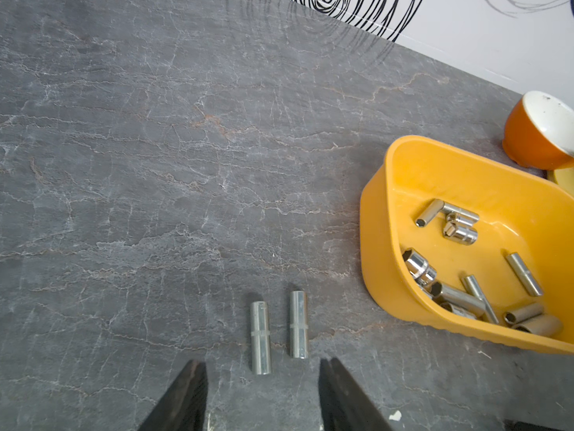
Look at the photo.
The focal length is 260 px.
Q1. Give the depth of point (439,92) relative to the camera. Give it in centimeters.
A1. Around 45.5 centimeters.

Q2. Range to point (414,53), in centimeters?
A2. Around 48.7 centimeters.

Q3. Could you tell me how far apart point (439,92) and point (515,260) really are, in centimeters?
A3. Around 26.9 centimeters.

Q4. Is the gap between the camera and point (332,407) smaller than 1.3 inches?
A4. No.

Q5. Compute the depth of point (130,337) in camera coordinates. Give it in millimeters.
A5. Around 176 millimeters.

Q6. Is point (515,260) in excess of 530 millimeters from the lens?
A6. No.

